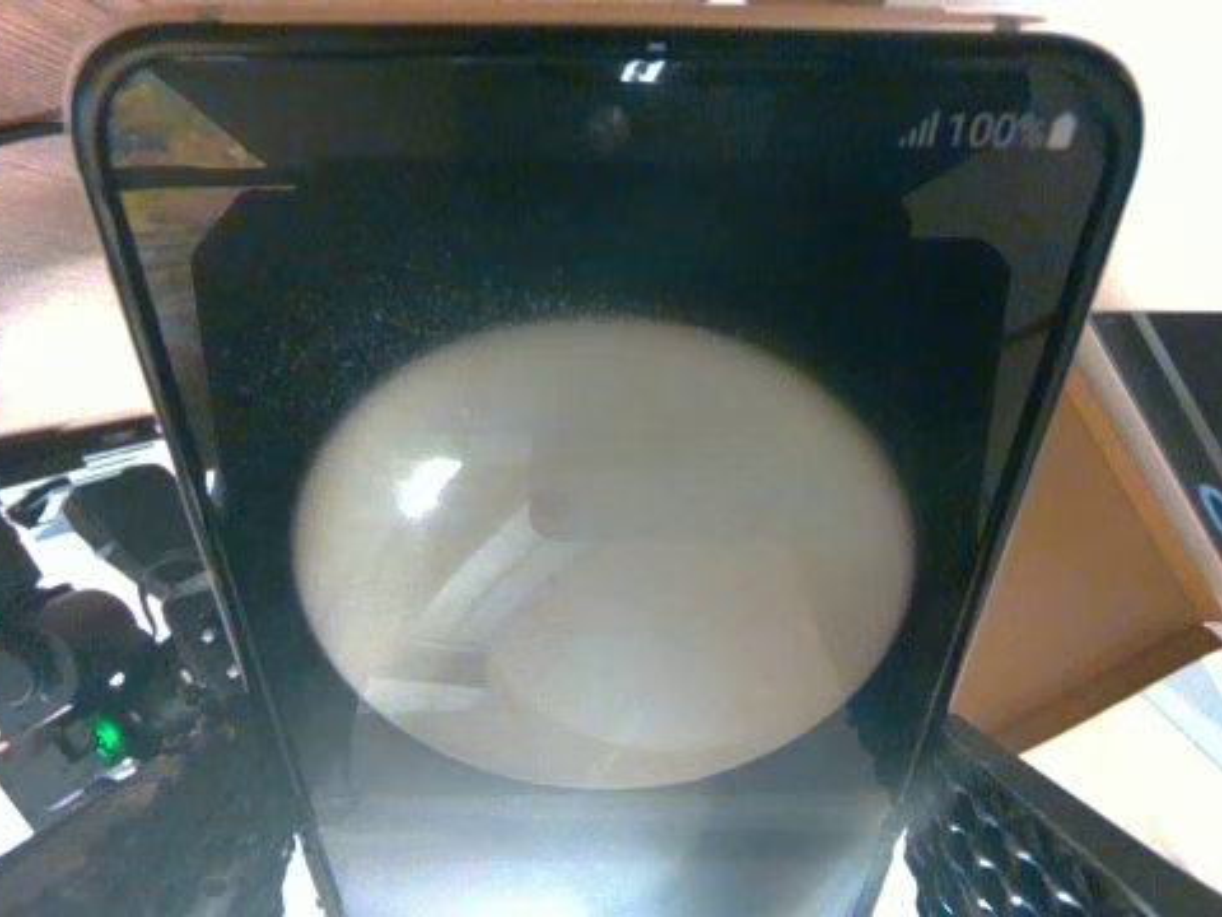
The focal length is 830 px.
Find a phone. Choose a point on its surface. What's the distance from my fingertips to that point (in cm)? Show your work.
Where the fingertips would meet: pixel (605, 752), depth: about 9.5 cm
Phone: pixel (614, 510), depth: about 7.1 cm
Forward = object depth - fingertip depth = 7.1 - 9.5 = -2.4 cm
Right of the fingertips: about 0.1 cm
Down from the fingertips: about -2.9 cm
Distance = sqrt(forward^2 + right^2 + down^2) = sqrt((-2.4)^2 + 0.1^2 + (-2.9)^2) = 3.8 cm
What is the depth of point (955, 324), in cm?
6.4
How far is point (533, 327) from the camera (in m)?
0.064
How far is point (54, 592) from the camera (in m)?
0.502
